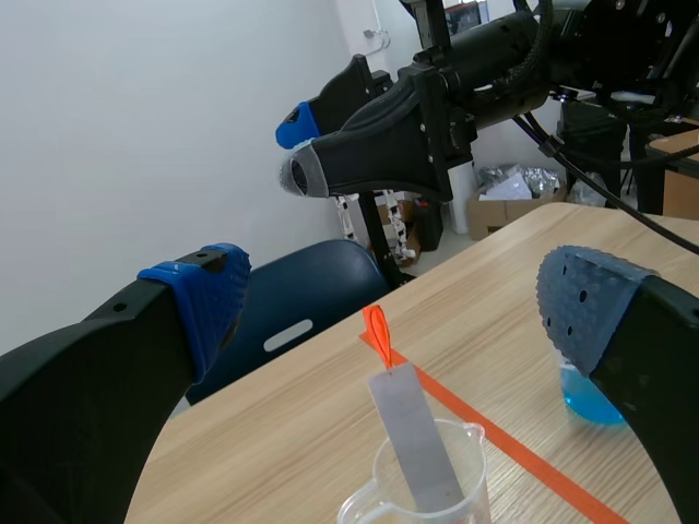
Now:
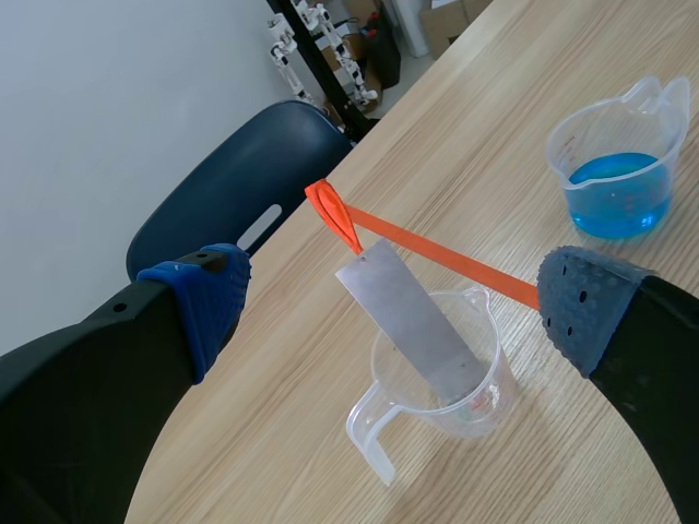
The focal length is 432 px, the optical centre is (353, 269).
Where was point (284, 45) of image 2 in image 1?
[348, 194]
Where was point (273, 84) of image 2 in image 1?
[328, 223]
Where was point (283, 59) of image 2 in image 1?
[344, 204]
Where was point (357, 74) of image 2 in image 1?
[402, 233]
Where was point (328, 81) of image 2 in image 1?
[376, 232]
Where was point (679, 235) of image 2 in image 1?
hidden
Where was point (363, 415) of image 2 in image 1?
[354, 509]
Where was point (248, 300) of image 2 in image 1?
[265, 393]
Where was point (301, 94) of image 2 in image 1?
[350, 236]
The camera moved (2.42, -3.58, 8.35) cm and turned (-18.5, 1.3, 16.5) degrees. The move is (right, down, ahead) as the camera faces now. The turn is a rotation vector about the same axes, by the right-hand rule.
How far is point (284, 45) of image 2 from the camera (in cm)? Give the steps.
Match in image 1: (348, 194)
Lens distortion: small
Corrected for the turn = (348, 194) rotated by (18.5, -1.3, -16.5) degrees = (292, 45)
Shift in x = 292 - 284 = 8 px, too small to triangulate
Depth by eye ~ 177.4 cm
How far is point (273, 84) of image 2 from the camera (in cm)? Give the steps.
Match in image 1: (328, 223)
Lens distortion: small
Corrected for the turn = (328, 223) rotated by (18.5, -1.3, -16.5) degrees = (281, 85)
Shift in x = 281 - 273 = 8 px, too small to triangulate
Depth by eye ~ 182.0 cm
